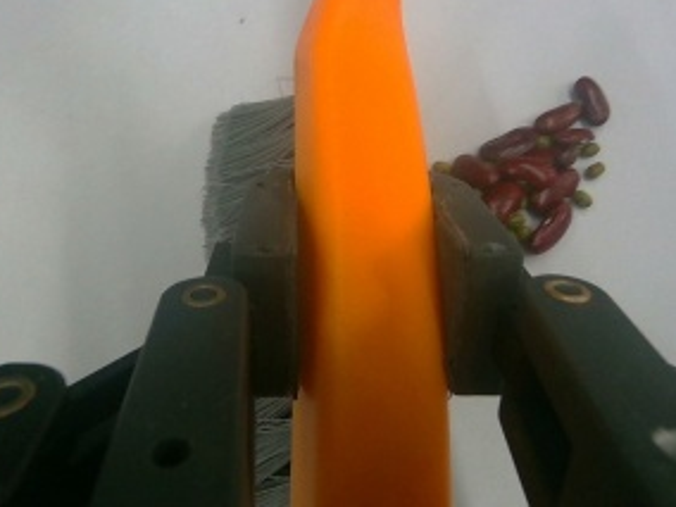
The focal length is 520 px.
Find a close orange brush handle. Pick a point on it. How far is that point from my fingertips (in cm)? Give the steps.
Where the fingertips would meet: at (356, 251), depth: about 11.2 cm
Close orange brush handle: at (370, 432), depth: about 7.5 cm
Forward = object depth - fingertip depth = 7.5 - 11.2 = -3.7 cm
Right of the fingertips: about -0.1 cm
Down from the fingertips: about 2.4 cm
Distance = sqrt(forward^2 + right^2 + down^2) = sqrt((-3.7)^2 + (-0.1)^2 + 2.4^2) = 4.4 cm
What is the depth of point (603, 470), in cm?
4.9
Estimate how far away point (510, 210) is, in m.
0.142
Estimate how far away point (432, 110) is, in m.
0.157
